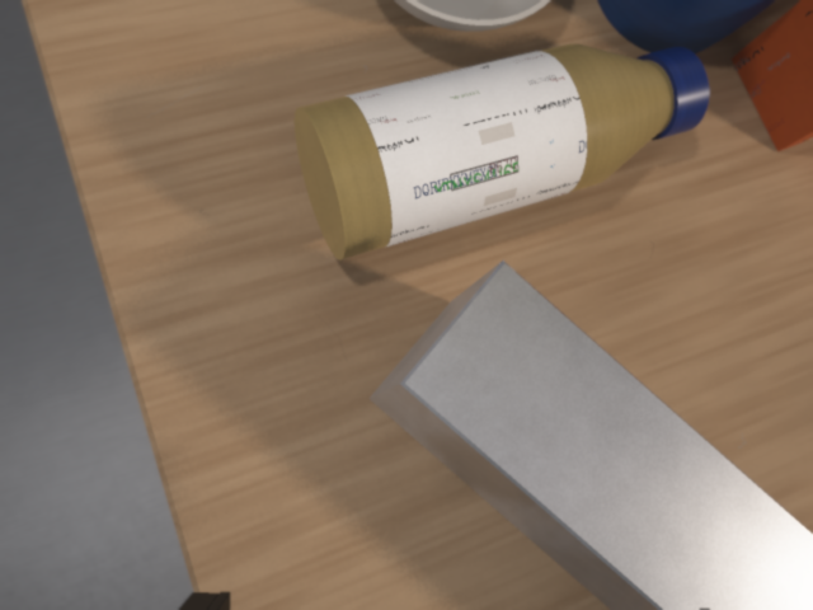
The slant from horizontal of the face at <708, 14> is 87°.
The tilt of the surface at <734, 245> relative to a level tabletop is 0°.
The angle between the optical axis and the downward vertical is 16°.
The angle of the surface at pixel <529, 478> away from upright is 90°.
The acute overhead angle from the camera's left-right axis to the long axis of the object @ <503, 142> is 20°.
